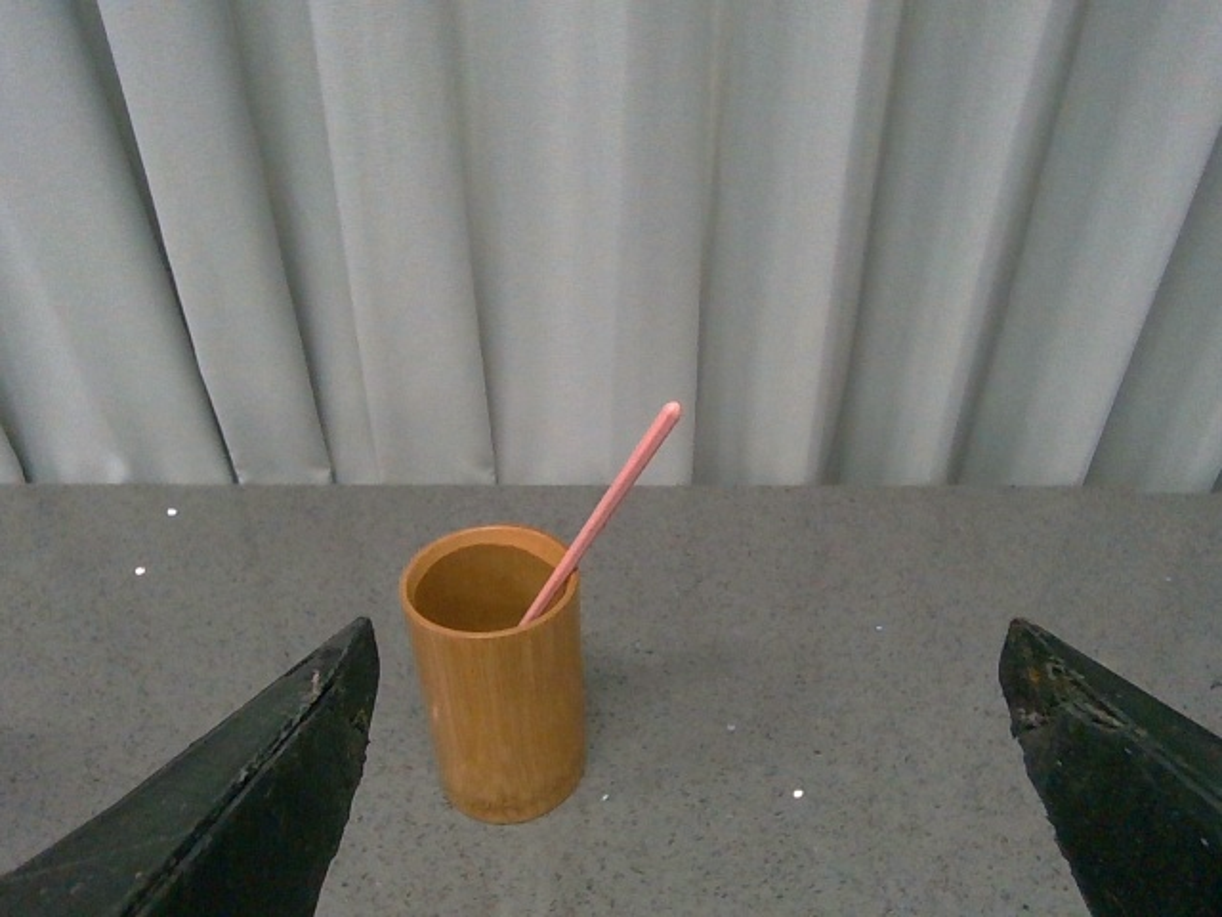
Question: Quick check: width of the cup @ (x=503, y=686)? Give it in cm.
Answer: I'd estimate 7.3 centimeters.

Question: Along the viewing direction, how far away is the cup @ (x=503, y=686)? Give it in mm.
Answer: The depth is 331 millimeters.

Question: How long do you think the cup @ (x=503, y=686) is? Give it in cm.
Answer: It measures roughly 14.7 centimeters.

